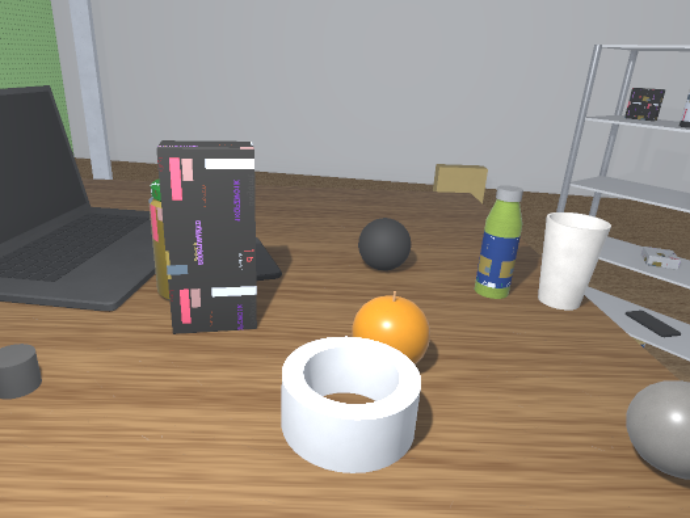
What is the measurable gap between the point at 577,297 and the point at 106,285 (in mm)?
574

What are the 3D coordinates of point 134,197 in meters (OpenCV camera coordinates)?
(-0.427, -0.125, 0.982)

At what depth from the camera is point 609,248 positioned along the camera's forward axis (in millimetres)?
1527

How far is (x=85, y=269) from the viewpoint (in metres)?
0.62

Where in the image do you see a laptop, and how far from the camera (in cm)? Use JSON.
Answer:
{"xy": [12, 206], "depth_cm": 69.1}

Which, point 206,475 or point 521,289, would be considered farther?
point 521,289

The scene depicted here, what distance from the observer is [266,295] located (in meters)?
0.61

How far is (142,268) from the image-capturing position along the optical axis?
0.64m

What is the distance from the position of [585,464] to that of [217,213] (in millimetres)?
379

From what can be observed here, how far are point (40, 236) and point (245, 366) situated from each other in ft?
1.51

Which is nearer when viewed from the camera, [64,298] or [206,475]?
[206,475]

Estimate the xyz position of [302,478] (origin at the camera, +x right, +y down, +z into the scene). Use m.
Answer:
(-0.031, 0.156, 0.350)

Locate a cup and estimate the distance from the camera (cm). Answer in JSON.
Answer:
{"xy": [569, 257], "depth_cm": 59.3}

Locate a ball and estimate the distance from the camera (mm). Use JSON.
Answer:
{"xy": [385, 244], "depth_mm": 662}

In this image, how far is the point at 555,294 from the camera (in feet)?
2.03

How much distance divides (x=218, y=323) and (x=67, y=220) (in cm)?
44.0

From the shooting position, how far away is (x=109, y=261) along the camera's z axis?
0.65m

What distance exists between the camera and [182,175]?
1.493 feet

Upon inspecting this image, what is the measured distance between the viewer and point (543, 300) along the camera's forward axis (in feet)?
2.09
